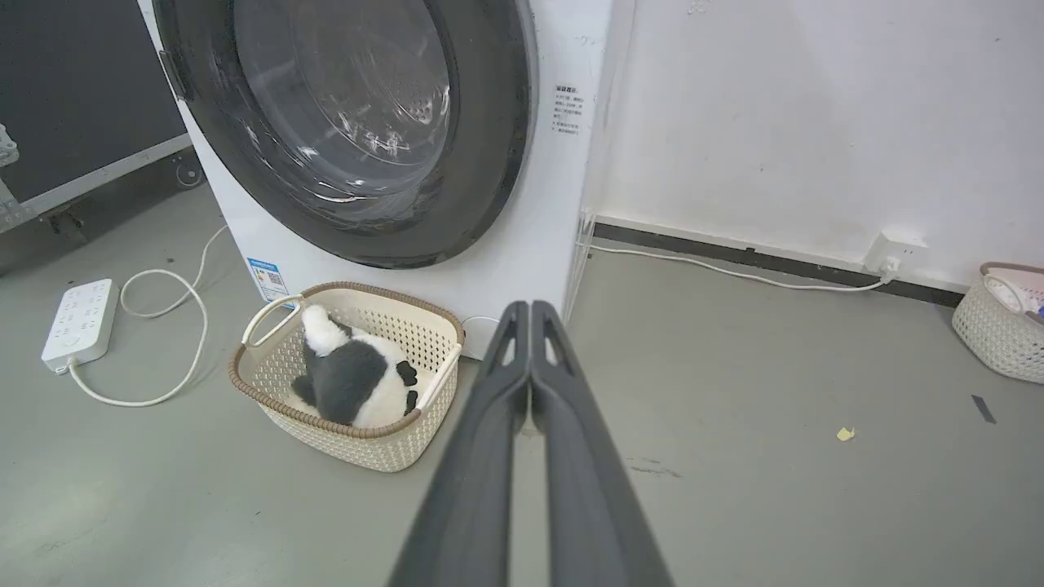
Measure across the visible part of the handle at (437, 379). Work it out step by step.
Physical size ≈ 10.1 cm
Endpoints: (418, 409), (460, 346)
Size in the image = √((460 - 418)² + (409 - 346)²) = 76 px
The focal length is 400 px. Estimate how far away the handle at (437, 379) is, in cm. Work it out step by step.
Distance from the camera = focal length × physical size / size in the image = 400 × 10.1 / 76 = 53.2 cm
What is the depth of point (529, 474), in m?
0.590
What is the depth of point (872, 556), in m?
0.511
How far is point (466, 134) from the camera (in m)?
0.419
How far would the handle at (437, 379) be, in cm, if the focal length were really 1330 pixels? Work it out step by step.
Distance from the camera = focal length × physical size / size in the image = 1330 × 10.1 / 76 = 176.8 cm
